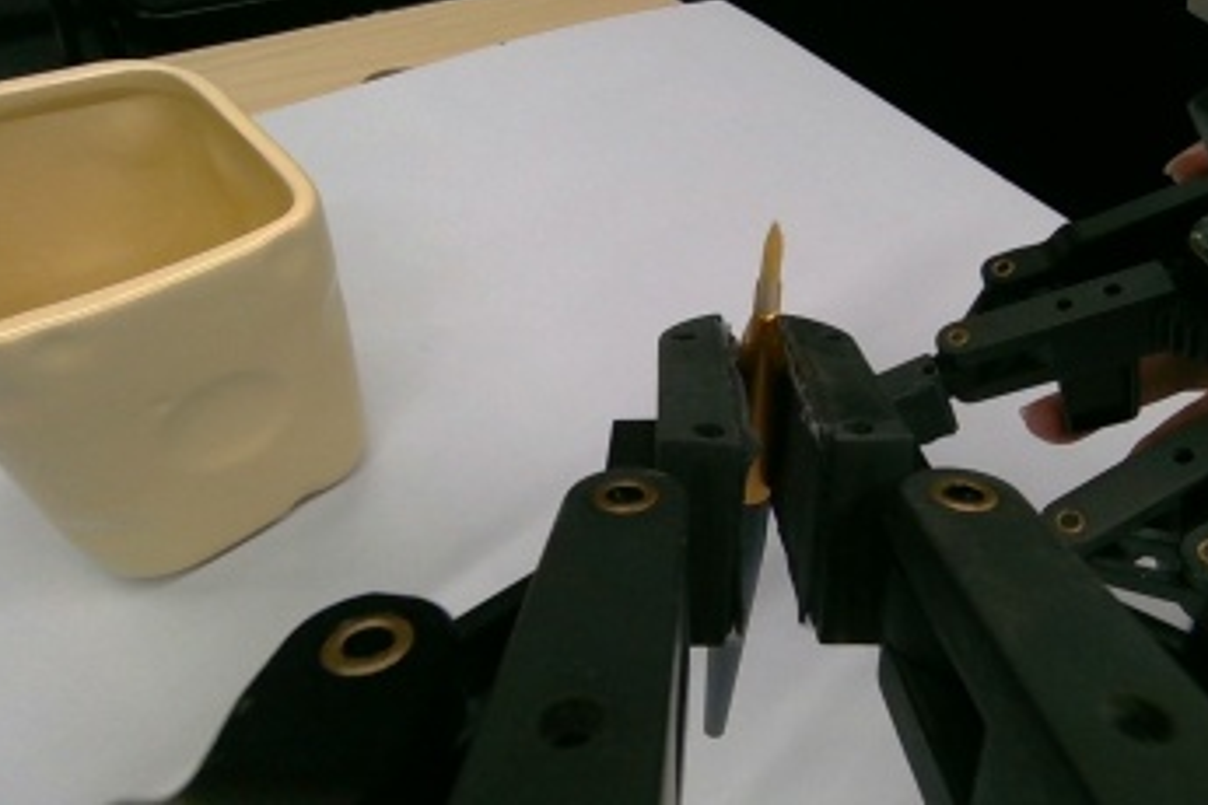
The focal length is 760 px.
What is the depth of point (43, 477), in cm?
17.0
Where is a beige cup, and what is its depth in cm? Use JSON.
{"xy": [162, 386], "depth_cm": 17.0}
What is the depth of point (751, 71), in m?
0.50
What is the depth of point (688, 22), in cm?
52.3
